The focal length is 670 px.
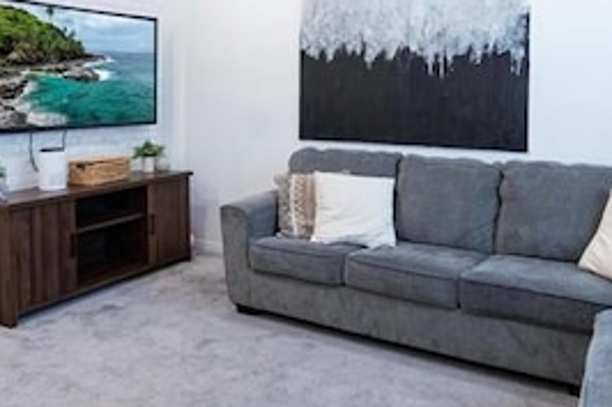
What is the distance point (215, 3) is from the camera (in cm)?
486

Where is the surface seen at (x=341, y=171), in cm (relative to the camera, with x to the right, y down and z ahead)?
(20, -22, 417)

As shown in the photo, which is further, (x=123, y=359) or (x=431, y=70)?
(x=431, y=70)

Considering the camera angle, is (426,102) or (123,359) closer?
(123,359)

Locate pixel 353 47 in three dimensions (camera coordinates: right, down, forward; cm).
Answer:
(29, -104, 437)

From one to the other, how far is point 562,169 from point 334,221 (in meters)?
1.22

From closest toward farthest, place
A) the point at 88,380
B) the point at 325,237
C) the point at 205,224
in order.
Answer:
the point at 88,380
the point at 325,237
the point at 205,224

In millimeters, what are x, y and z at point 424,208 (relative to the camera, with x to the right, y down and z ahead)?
(644, 6, 3890)

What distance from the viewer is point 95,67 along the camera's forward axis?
14.5ft

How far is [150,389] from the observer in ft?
9.68

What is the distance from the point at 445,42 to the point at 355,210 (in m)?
1.20

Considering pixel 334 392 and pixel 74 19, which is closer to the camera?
pixel 334 392

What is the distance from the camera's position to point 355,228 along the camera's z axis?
3.76 metres

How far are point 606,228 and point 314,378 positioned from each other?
1.51m

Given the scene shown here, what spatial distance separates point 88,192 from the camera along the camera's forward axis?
157 inches

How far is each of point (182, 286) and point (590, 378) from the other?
9.14 ft

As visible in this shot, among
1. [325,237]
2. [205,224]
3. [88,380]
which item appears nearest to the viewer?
[88,380]

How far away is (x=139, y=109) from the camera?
4842 millimetres

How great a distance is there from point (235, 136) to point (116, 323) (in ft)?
5.81

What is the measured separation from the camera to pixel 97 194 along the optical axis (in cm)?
409

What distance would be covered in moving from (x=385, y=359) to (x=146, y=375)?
1.16 metres

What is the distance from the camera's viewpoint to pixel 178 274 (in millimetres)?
4645

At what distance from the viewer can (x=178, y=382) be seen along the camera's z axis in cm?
304
